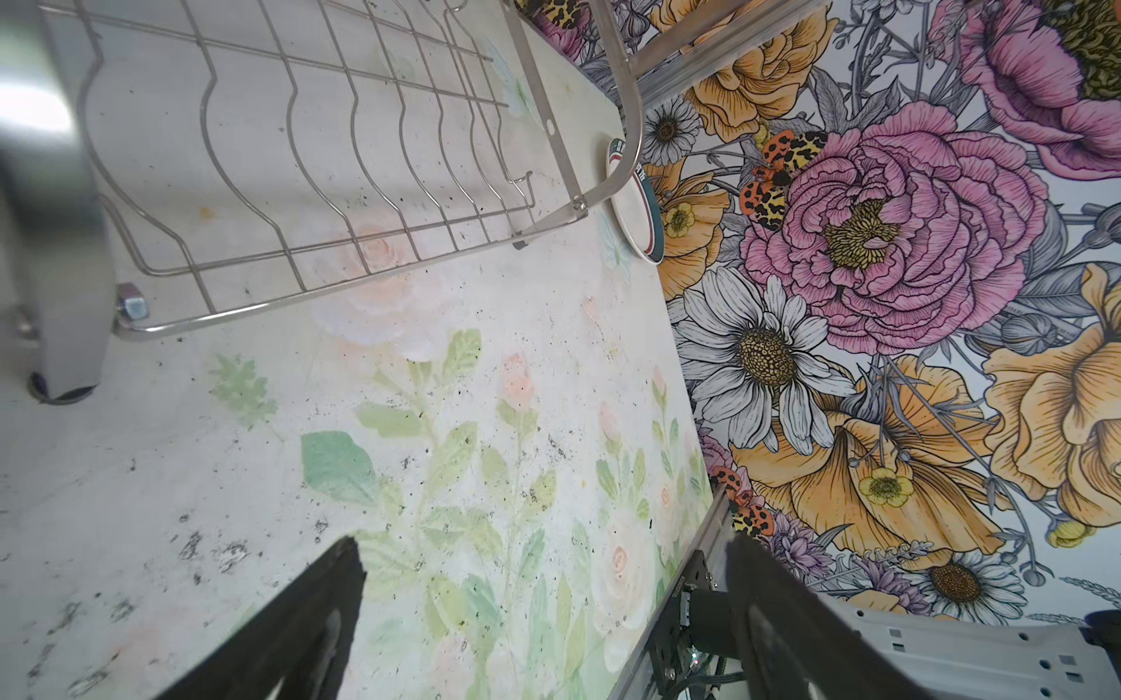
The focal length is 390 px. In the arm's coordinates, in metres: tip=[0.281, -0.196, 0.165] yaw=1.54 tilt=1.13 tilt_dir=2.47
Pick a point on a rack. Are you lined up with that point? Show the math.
Rack: at (282, 108)
Spot straight below the gripper: (284, 525)
Error right in the image ≈ -0.044 m
Error up in the image ≈ 0.213 m
Image right, in the arm's axes = (cos(yaw), sin(yaw)) = (cos(1.54), sin(1.54)) = (0.031, 1.000)
Image up, in the arm's axes = (-sin(yaw), cos(yaw)) = (-1.000, 0.031)
Move = error right × image right + error up × image up = -0.044 × (0.031, 1.000) + 0.213 × (-1.000, 0.031) = (-0.214, -0.037) m
Target = tip + move = (0.281, -0.196) + (-0.214, -0.037) = (0.067, -0.233) m
Length of the move = √((-0.214)² + (-0.037)²) = 0.217 m
Lined up (within 0.02 m)? 0.217 ≥ 0.02, so no
